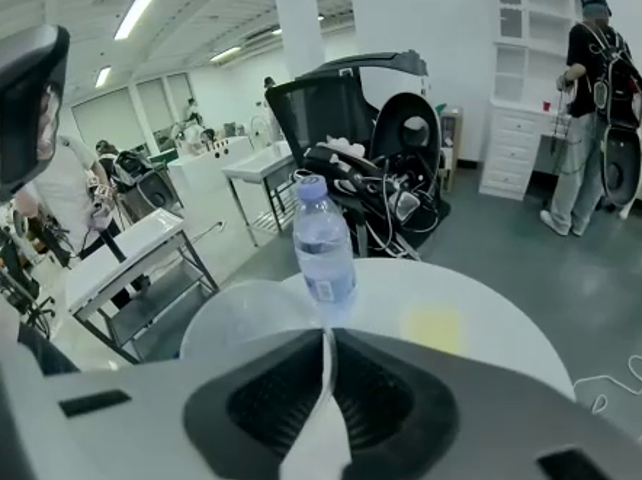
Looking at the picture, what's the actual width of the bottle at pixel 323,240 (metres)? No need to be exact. about 0.06 m
